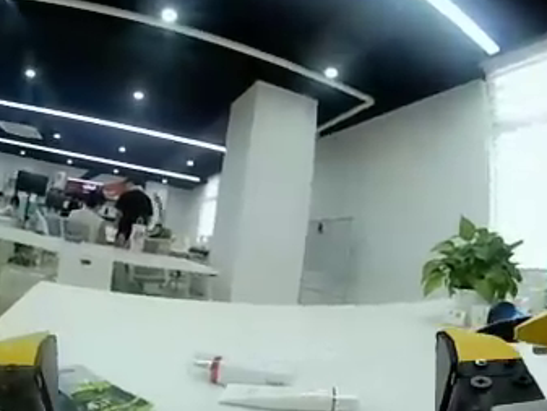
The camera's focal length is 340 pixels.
Depth of pixel x=419, y=202 from the viewer? Answer in centimetres. Tell me briefly.
Depth: 296 centimeters.
How far off is pixel x=270, y=234 from whoever took this picture? Answer in centimetres. Tell me briefly.
Roughly 306 centimeters from the viewpoint.
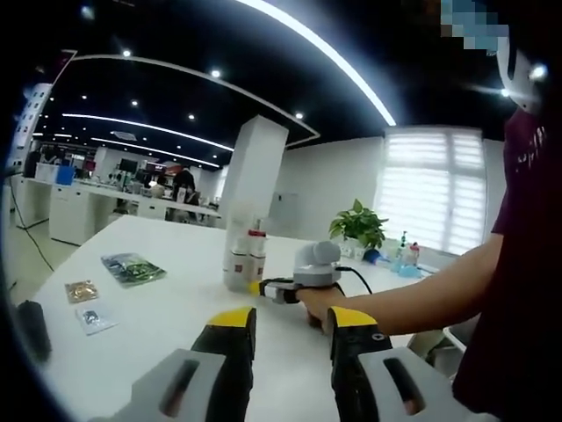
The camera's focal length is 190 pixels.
Depth of pixel x=184, y=195 from the viewer? Answer in centimetres. Tell me briefly.
Depth: 277 centimeters.
How far off is pixel x=271, y=194 from whoever took this picture? Answer in centimetres. Tell me briefly.
Roughly 309 centimeters from the viewpoint.
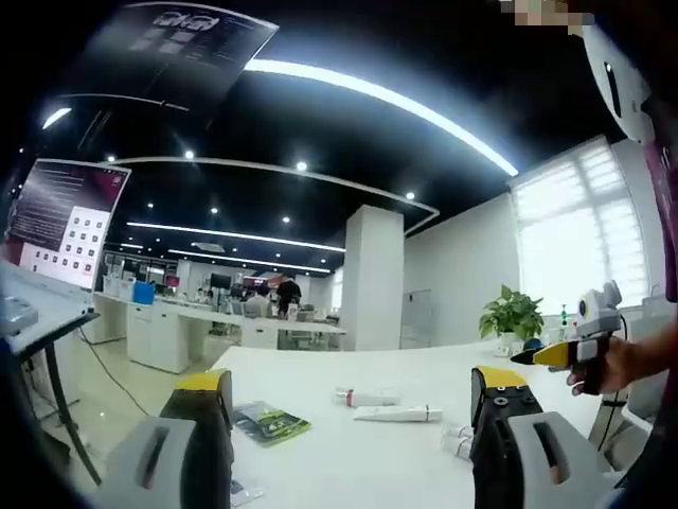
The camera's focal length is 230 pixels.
Depth of pixel x=504, y=251 from the viewer? Answer in centimetres. Tell me briefly.
Depth: 232 centimeters.
How far off is pixel x=351, y=145 from whoever took this picture? Answer in centimetres. Tell me briefly.
Roughly 230 centimeters from the viewpoint.
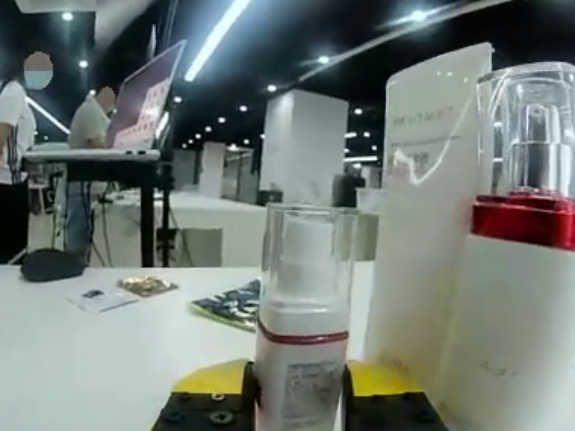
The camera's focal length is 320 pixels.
Depth of pixel x=521, y=32 from the viewer? Answer in centimetres. Tell me briefly.
Depth: 222 centimeters.
How far off is pixel x=211, y=93 from whoever took this picture? Answer in centimetres. Tell me briefly.
Roughly 508 centimeters from the viewpoint.
